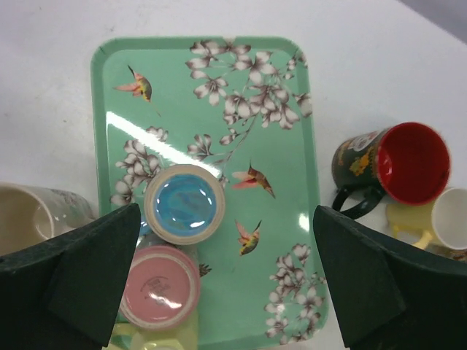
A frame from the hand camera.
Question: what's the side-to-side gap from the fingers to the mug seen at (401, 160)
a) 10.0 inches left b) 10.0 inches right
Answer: b) 10.0 inches right

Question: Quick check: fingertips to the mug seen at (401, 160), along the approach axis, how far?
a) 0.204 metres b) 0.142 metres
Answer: a) 0.204 metres

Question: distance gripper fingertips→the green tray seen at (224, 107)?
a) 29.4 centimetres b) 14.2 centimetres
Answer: a) 29.4 centimetres

